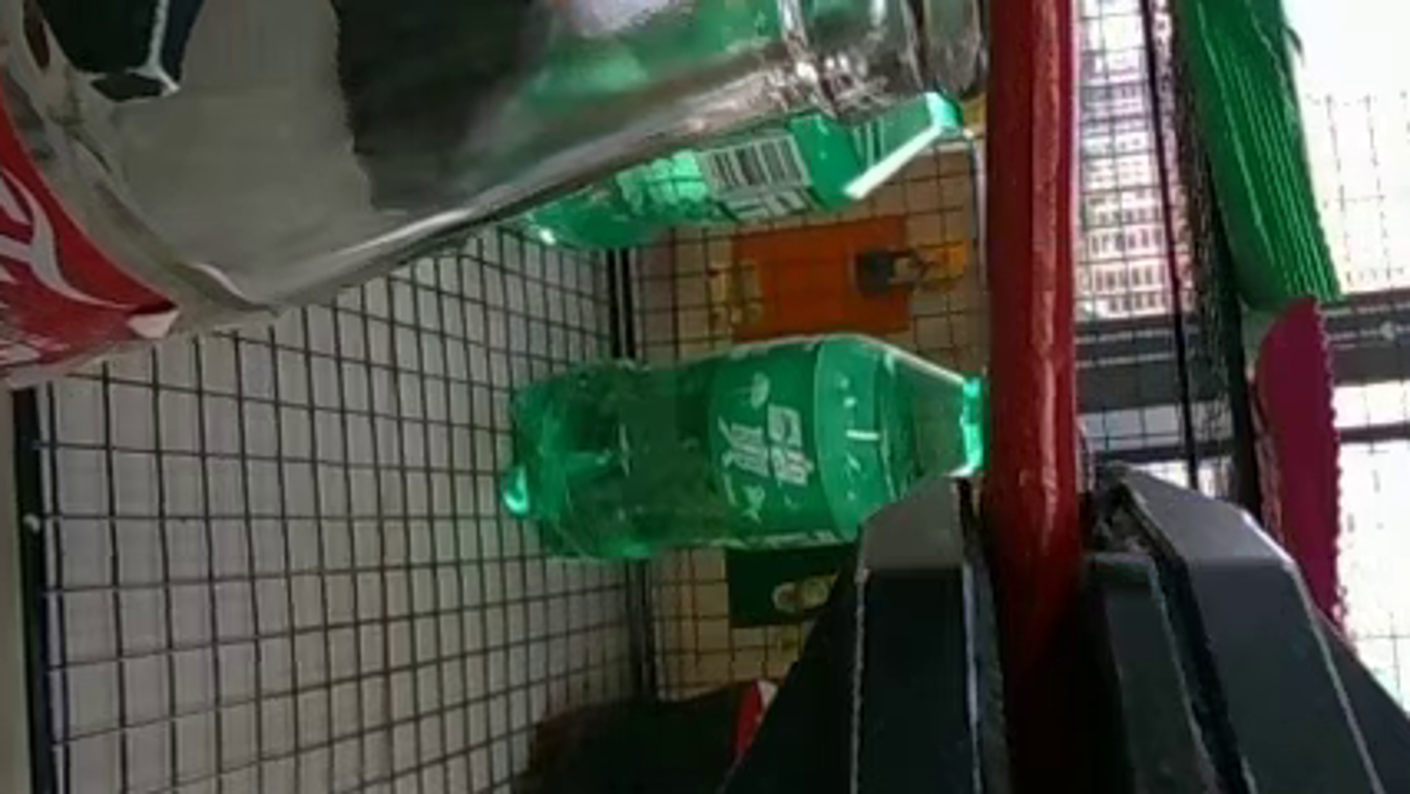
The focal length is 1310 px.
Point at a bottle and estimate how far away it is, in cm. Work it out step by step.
Pixel: (772, 444)
Edges: (735, 349), (750, 547)
Apparent size = sqrt((750 - 735)^2 + (547 - 349)^2) = 199 px
Physical size: about 5.7 cm
Depth = focal length * physical size / apparent size = 1310 * 5.7 / 199 = 37.5 cm
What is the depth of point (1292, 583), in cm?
7.5
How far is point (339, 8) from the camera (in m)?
0.10
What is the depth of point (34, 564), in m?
0.21
